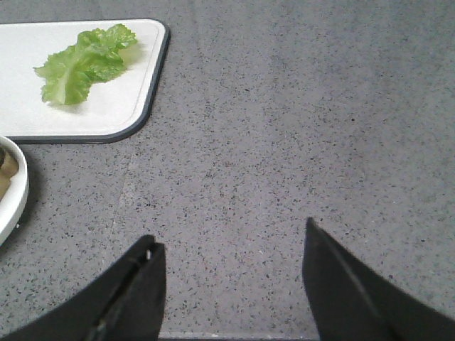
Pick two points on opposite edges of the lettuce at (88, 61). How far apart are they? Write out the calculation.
Real size ≈ 13.9 cm
Edge pixels: (42, 95), (130, 31)
Size in pixels = sqrt((130 - 42)^2 + (95 - 31)^2) = 109 px
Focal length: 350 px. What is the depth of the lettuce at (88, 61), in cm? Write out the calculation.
Distance from the camera = focal length * real size / size in pixels = 350 * 13.9 / 109 = 44.6 cm
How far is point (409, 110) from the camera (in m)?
0.384
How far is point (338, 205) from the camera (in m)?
0.315
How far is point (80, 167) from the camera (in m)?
0.363
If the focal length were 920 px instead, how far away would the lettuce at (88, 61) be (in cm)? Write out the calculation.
Distance from the camera = focal length * real size / size in pixels = 920 * 13.9 / 109 = 117.3 cm
